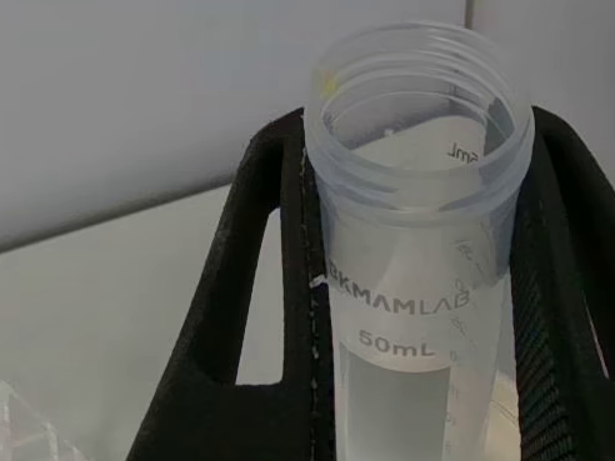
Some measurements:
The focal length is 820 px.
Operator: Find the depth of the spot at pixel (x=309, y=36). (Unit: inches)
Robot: 12.5 in.
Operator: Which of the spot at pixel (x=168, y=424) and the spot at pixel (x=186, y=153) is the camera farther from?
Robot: The spot at pixel (x=186, y=153).
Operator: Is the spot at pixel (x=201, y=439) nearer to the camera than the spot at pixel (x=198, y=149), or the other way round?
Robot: The spot at pixel (x=201, y=439).
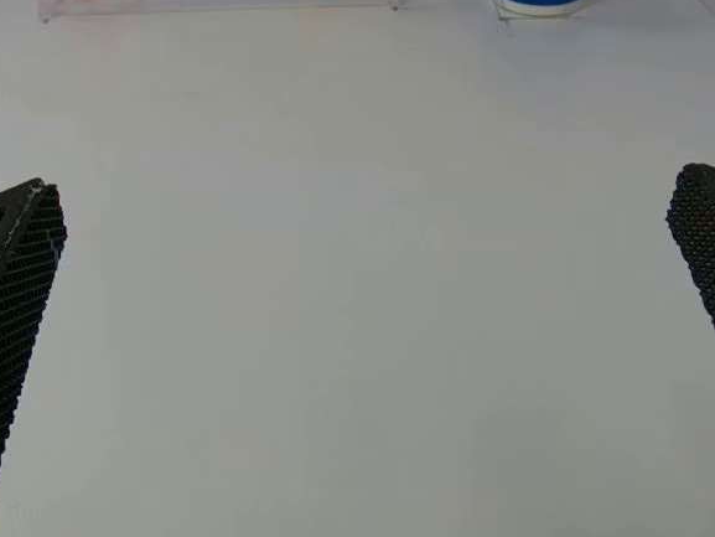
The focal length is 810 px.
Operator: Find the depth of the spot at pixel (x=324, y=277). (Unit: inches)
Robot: 12.8 in.
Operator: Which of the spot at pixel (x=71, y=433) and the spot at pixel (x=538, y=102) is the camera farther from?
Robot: The spot at pixel (x=538, y=102).
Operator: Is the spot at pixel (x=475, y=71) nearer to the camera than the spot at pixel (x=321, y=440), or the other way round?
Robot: The spot at pixel (x=321, y=440).
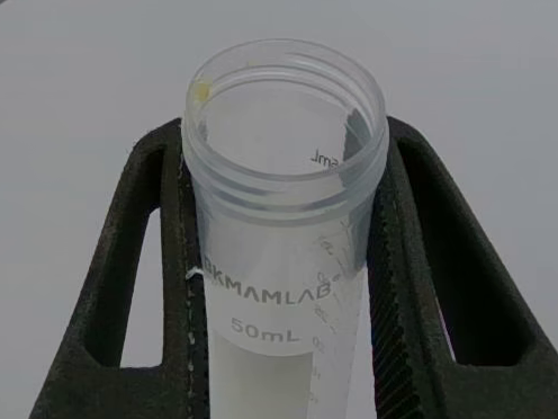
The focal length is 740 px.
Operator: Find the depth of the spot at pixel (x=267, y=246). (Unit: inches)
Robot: 6.1 in.
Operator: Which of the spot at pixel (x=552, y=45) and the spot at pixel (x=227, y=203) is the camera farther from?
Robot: The spot at pixel (x=552, y=45).
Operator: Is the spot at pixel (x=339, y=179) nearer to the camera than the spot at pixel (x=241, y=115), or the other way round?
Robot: The spot at pixel (x=339, y=179).
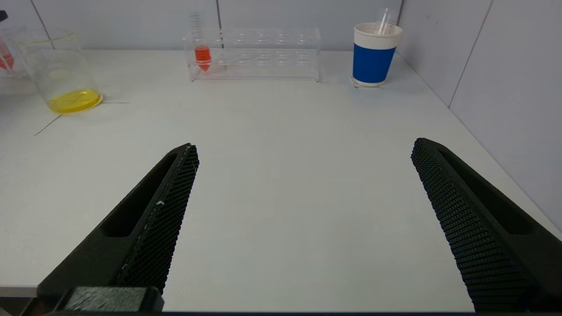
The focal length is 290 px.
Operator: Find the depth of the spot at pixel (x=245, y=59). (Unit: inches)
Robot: 21.2 in.
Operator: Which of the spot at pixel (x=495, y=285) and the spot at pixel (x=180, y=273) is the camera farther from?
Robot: The spot at pixel (x=180, y=273).
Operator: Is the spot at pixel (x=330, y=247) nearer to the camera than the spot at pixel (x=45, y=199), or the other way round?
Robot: The spot at pixel (x=330, y=247).
